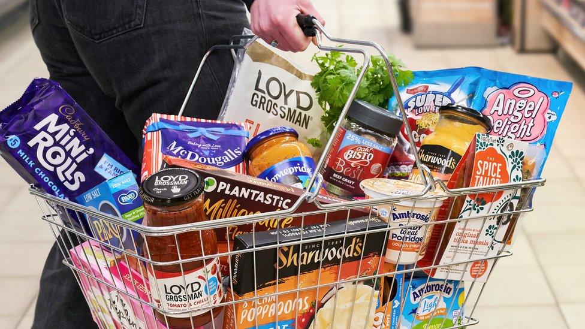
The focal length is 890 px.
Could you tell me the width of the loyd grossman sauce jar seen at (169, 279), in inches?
From the image, the width of the loyd grossman sauce jar seen at (169, 279) is estimated at 2.5in.

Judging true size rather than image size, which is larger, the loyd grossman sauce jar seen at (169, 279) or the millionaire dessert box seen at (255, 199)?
Going by longest dimension, the larger of the loyd grossman sauce jar seen at (169, 279) and the millionaire dessert box seen at (255, 199) is the millionaire dessert box.

